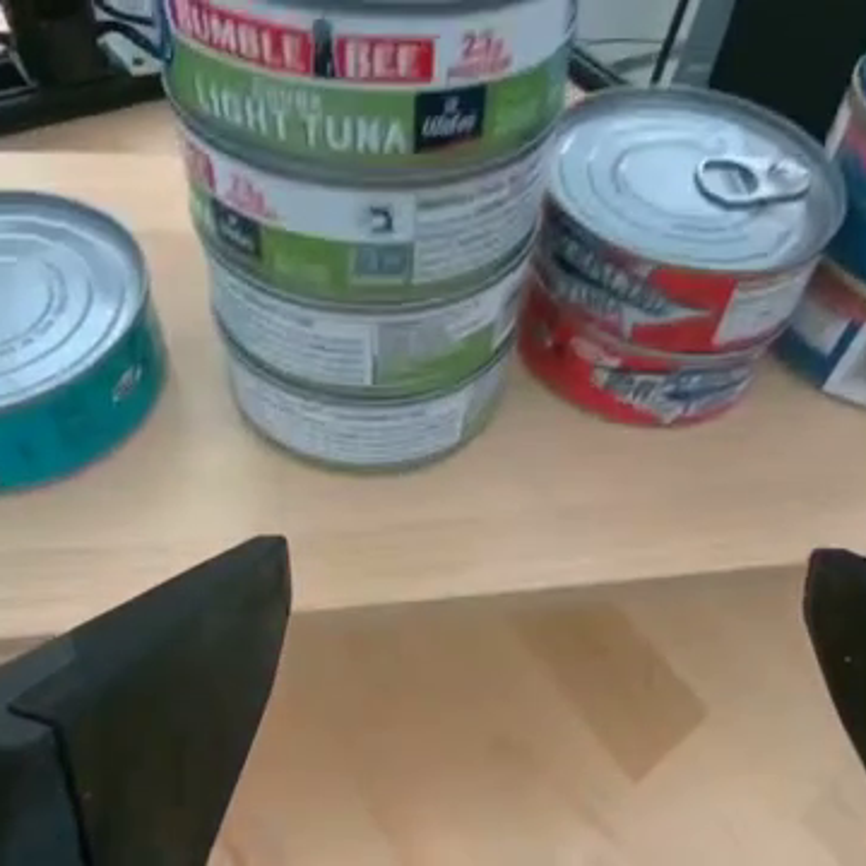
Would the red-labelled tin seen at (686, 246) be on the left or right hand side of a person facing the camera head-on?
Answer: Left.
Sharing only one half of the picture, left or right, which half would mostly show the red-labelled tin seen at (686, 246)?
Answer: Right.
